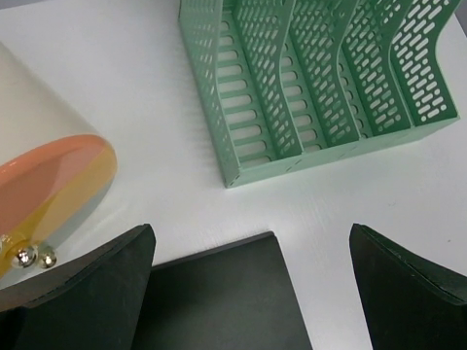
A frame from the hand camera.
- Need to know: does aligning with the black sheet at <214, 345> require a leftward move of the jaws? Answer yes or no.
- yes
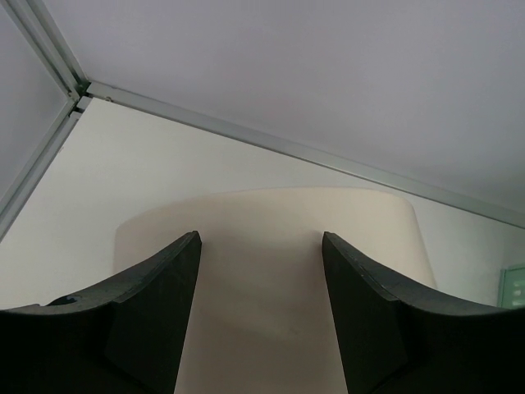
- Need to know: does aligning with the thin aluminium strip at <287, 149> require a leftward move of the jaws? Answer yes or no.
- no
